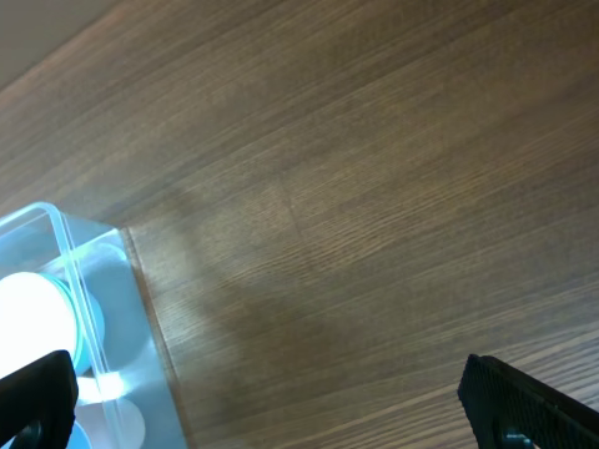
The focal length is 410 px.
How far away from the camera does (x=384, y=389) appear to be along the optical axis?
0.338 metres

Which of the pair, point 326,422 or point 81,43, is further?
point 81,43

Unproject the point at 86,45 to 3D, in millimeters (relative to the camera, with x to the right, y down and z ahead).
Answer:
(-253, -213, 465)

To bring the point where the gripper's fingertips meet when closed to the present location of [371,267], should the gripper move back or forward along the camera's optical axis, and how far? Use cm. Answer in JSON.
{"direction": "forward", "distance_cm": 25.8}

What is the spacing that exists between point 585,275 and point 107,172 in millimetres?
453

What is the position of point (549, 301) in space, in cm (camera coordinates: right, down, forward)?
(19.1, 5.9, 31.7)

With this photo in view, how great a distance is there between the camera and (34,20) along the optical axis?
437 millimetres

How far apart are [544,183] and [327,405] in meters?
0.254

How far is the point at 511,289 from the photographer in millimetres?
324

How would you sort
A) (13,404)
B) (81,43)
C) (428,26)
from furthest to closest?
1. (81,43)
2. (428,26)
3. (13,404)

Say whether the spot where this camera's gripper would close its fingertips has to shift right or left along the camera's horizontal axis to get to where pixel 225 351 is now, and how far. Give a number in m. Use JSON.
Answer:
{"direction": "left", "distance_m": 0.065}

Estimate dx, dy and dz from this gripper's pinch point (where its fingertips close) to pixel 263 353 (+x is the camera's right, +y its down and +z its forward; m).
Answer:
(-0.028, 0.083, 0.271)

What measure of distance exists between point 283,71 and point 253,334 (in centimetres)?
25.4

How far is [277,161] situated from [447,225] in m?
0.162

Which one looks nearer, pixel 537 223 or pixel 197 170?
pixel 537 223

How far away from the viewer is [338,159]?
1.220 feet

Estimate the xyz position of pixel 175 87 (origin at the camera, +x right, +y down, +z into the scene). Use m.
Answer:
(-0.133, -0.146, 0.426)

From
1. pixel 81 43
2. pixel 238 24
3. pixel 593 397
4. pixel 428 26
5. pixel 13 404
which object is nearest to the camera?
pixel 13 404

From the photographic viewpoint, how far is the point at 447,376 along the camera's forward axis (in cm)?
32.7

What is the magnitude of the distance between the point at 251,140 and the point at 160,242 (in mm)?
139

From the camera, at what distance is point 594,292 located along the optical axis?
310 mm

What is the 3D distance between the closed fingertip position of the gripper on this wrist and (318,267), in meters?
0.270

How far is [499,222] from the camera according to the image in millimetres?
332

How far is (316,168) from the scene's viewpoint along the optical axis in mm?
376

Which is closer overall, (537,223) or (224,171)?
(537,223)

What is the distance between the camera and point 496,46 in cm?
35.0

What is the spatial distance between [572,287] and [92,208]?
45.4 centimetres
